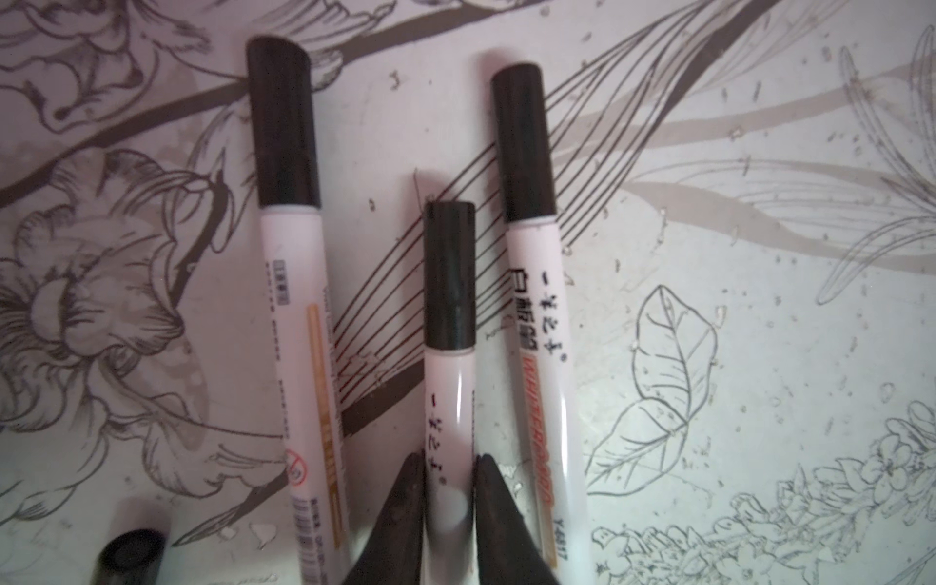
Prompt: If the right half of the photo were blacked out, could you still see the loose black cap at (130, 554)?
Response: yes

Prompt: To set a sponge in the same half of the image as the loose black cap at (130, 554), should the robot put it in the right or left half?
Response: left

